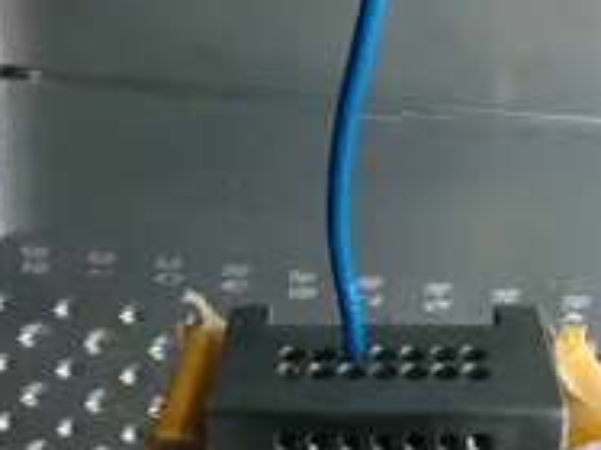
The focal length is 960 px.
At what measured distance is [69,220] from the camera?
0.950 ft

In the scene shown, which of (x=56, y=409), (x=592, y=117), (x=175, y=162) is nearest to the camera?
(x=592, y=117)

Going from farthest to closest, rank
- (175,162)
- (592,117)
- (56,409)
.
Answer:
(56,409), (175,162), (592,117)

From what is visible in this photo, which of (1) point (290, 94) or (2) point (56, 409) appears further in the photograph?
(2) point (56, 409)

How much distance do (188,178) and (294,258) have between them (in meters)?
0.038

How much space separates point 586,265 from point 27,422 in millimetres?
179

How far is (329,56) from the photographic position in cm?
26.4

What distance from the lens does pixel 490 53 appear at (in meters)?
0.258

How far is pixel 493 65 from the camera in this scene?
259mm

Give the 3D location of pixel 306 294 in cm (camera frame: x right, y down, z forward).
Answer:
(0.2, 2.0, 28.6)

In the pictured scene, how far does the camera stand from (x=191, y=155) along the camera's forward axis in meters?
0.279

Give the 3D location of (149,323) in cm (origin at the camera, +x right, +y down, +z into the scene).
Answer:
(-4.5, 3.0, 29.5)

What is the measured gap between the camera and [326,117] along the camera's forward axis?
269mm

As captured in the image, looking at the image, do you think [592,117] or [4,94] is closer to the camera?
[592,117]

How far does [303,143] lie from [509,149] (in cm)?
5.8

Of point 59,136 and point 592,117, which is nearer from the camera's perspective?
point 592,117

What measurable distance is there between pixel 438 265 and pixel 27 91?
4.99 inches

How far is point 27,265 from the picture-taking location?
296mm

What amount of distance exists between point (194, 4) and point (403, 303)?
103 millimetres

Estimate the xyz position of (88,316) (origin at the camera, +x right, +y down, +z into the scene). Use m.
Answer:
(-0.064, 0.028, 0.298)

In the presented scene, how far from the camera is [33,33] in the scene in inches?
10.82

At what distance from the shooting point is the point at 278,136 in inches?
10.76

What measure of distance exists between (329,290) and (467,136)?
6.1 centimetres
